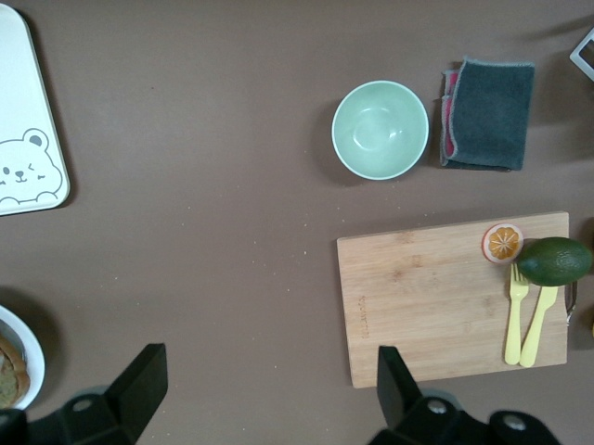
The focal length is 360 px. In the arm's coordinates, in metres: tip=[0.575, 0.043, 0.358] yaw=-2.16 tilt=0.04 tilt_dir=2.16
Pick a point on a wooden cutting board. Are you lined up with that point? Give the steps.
Wooden cutting board: at (423, 294)
Where the gripper would land: (293, 227)
Error right in the picture: about 0.187 m
Error up in the picture: about -0.099 m
Picture right, in the arm's axes = (cos(yaw), sin(yaw)) = (cos(-2.16), sin(-2.16)) = (-0.556, -0.831)
Picture up, in the arm's axes = (-sin(yaw), cos(yaw)) = (0.831, -0.556)
Move = error right * picture right + error up * picture up = 0.187 * (-0.556, -0.831) + (-0.099) * (0.831, -0.556) = (-0.186, -0.100) m
New position = tip + move = (0.575, 0.043) + (-0.186, -0.100) = (0.389, -0.057) m
Length of the move = sqrt((-0.186)^2 + (-0.100)^2) = 0.211 m
Lined up (within 0.02 m)? 0.211 >= 0.02, so no
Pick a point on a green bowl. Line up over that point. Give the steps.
Green bowl: at (380, 124)
Where the gripper would land: (293, 227)
Error right in the picture: about 0.118 m
Error up in the picture: about 0.140 m
Picture right, in the arm's axes = (cos(yaw), sin(yaw)) = (cos(-2.16), sin(-2.16)) = (-0.556, -0.831)
Picture up, in the arm's axes = (-sin(yaw), cos(yaw)) = (0.831, -0.556)
Move = error right * picture right + error up * picture up = 0.118 * (-0.556, -0.831) + 0.140 * (0.831, -0.556) = (0.051, -0.176) m
New position = tip + move = (0.575, 0.043) + (0.051, -0.176) = (0.626, -0.133) m
Length of the move = sqrt(0.051^2 + (-0.176)^2) = 0.183 m
Lined up to begin with (within 0.02 m)? 0.183 >= 0.02, so no
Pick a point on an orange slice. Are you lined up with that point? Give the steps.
Orange slice: at (504, 238)
Where the gripper would land: (293, 227)
Error right in the picture: about 0.295 m
Error up in the picture: about -0.015 m
Picture right, in the arm's axes = (cos(yaw), sin(yaw)) = (cos(-2.16), sin(-2.16)) = (-0.556, -0.831)
Picture up, in the arm's axes = (-sin(yaw), cos(yaw)) = (0.831, -0.556)
Move = error right * picture right + error up * picture up = 0.295 * (-0.556, -0.831) + (-0.015) * (0.831, -0.556) = (-0.176, -0.237) m
New position = tip + move = (0.575, 0.043) + (-0.176, -0.237) = (0.399, -0.194) m
Length of the move = sqrt((-0.176)^2 + (-0.237)^2) = 0.295 m
Lined up (within 0.02 m)? 0.295 >= 0.02, so no
